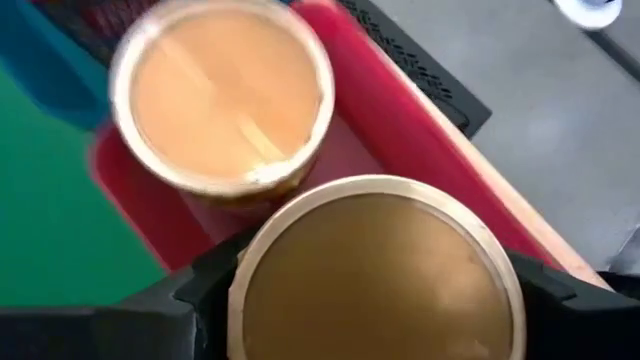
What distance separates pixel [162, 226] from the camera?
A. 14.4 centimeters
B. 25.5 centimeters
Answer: A
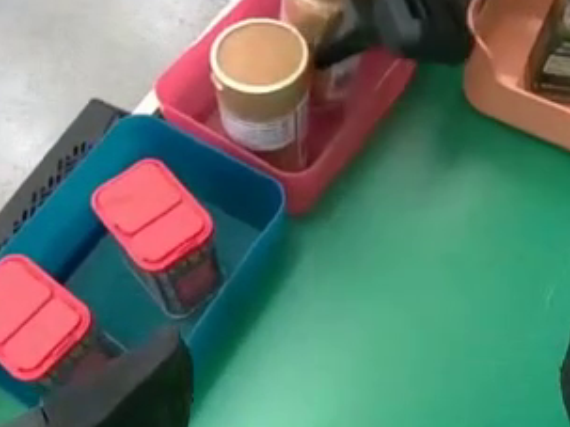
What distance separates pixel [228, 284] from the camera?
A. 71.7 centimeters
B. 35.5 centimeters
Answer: B
